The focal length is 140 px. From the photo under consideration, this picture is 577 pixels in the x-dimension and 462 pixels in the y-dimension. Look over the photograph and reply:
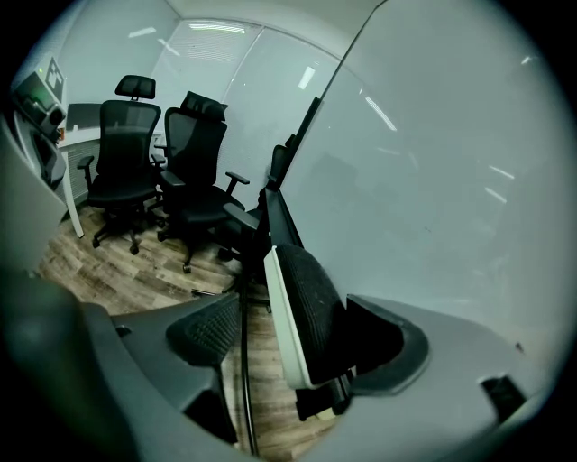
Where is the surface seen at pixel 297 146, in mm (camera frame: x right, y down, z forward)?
(25, -229, 346)

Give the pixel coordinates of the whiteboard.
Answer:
[424, 181]

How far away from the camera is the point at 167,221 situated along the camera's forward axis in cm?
84.7

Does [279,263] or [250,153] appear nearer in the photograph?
[279,263]

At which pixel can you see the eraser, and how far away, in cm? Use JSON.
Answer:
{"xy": [315, 299], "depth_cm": 8.9}

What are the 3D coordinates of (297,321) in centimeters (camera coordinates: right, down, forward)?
(0.5, 6.1, 7.8)

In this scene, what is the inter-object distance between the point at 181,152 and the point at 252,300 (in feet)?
3.229

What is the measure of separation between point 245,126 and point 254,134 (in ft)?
0.365

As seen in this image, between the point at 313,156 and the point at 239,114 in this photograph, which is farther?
the point at 239,114

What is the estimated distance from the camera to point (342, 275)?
0.110 meters

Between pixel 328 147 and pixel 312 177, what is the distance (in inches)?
2.17

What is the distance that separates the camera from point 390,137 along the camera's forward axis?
0.298 ft

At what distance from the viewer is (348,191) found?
131 mm

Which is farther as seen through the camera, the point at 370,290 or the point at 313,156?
the point at 313,156

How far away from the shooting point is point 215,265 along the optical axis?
88.6cm

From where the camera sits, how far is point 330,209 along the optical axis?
5.99 inches

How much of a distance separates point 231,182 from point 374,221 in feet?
3.423

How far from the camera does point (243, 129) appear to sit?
1023 millimetres

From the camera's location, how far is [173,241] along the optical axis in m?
0.814
